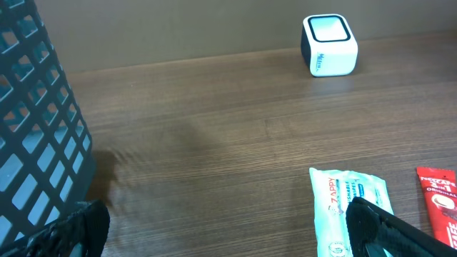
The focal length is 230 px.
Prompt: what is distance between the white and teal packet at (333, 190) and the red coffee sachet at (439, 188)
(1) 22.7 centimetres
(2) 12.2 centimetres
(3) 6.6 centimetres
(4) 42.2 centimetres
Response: 2

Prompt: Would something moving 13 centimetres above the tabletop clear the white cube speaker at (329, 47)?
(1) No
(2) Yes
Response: 2

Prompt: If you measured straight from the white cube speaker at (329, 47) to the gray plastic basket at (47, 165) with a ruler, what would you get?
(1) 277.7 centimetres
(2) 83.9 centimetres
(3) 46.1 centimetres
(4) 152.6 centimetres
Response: 3

